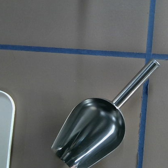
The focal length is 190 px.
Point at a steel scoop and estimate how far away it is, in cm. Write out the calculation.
Location: (91, 136)
Edges: (62, 160), (159, 64)
Apparent size = √((159 - 62)² + (160 - 64)²) = 136 px
Real size ≈ 23.6 cm
Distance = focal length · real size / apparent size = 190 · 23.6 / 136 = 33.0 cm
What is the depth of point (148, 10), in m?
0.357
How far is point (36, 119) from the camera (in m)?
0.367
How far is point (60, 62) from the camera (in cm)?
36.6
